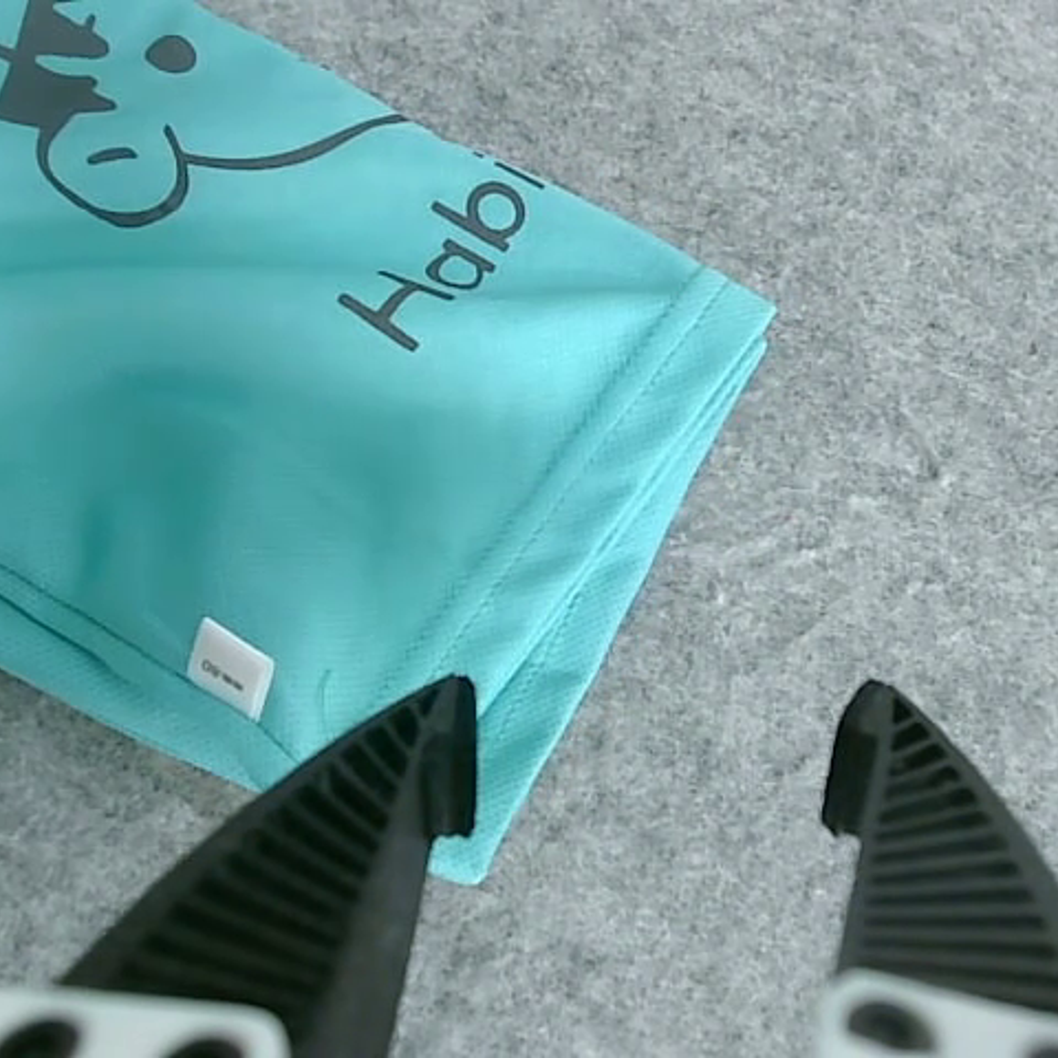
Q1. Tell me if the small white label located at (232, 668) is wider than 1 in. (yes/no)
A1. No

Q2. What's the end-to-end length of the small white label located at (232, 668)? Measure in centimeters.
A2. 1.6

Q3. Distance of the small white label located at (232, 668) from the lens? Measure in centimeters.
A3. 18.6

